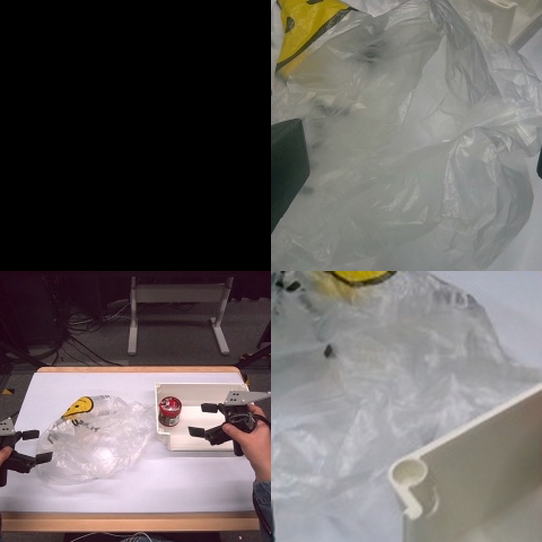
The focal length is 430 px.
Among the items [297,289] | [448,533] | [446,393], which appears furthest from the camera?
[297,289]

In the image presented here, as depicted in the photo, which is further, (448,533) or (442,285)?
(442,285)

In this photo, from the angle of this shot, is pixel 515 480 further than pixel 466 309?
No

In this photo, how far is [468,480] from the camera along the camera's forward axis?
0.766 feet

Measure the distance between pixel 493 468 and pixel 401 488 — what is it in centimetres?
6.8

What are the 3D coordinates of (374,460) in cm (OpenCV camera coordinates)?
(-2.1, 3.5, 27.9)

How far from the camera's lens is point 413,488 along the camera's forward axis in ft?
0.641

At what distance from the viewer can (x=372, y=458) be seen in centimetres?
28.0

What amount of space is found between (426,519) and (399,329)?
0.593 ft

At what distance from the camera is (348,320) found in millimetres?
338

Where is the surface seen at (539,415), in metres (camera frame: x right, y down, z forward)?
(0.075, 0.005, 0.237)

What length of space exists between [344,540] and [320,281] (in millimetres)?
205

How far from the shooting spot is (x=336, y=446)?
0.282 metres

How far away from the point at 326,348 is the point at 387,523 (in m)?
0.142

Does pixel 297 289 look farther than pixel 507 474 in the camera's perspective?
Yes

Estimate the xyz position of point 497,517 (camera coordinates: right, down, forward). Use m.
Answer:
(0.057, 0.069, 0.261)

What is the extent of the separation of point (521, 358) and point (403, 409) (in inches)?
6.19

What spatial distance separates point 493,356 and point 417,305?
80 millimetres

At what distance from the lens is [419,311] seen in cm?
34.9

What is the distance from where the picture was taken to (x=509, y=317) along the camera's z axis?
44.8 centimetres

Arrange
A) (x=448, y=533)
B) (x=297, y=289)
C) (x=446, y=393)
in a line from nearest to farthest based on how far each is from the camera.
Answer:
(x=448, y=533) < (x=446, y=393) < (x=297, y=289)

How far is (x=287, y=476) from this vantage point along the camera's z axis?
0.887ft

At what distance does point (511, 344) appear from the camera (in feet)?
1.347
